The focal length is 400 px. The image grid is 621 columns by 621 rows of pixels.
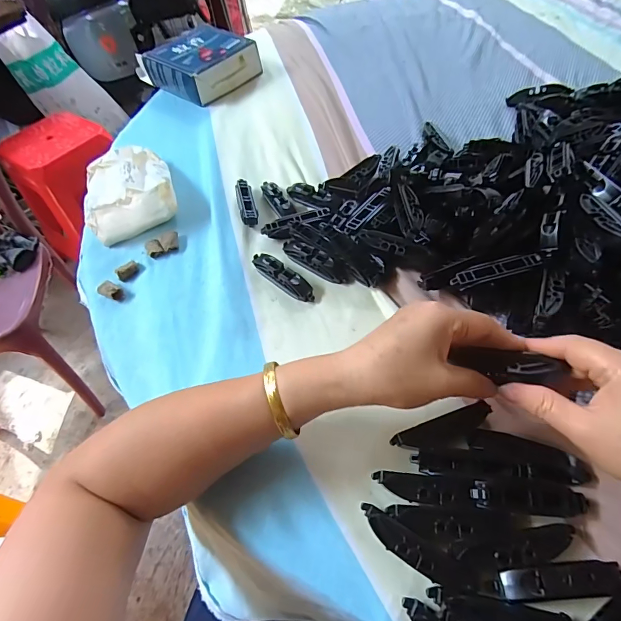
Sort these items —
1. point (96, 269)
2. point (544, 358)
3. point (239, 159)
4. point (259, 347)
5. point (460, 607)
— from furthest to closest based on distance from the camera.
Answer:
point (239, 159) → point (96, 269) → point (259, 347) → point (544, 358) → point (460, 607)

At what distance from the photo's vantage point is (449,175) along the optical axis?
0.409 meters

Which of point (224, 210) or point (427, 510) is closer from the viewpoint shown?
point (427, 510)

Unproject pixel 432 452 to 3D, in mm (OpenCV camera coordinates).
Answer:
(89, 104, 289)

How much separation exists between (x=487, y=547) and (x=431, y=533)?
0.115ft

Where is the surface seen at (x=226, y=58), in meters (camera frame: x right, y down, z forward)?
(-0.135, -0.405, 0.635)

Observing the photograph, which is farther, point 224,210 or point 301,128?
point 301,128

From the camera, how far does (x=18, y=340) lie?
0.963m

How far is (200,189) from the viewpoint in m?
0.513

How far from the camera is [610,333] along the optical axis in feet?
1.079

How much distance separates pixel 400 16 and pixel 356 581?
3.117ft

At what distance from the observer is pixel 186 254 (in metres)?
0.454

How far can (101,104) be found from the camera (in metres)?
2.011

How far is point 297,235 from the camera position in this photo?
428mm

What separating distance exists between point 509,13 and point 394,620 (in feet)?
3.292

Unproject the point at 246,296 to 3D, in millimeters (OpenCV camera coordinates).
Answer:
(-66, -14, 404)

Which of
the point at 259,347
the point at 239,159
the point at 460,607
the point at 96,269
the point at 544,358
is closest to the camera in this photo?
the point at 460,607

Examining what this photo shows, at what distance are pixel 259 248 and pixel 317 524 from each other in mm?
283

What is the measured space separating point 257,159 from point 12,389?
4.643ft

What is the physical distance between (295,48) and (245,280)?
54.9cm

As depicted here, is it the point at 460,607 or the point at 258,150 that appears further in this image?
the point at 258,150

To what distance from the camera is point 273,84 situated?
2.174ft

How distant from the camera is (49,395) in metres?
1.355
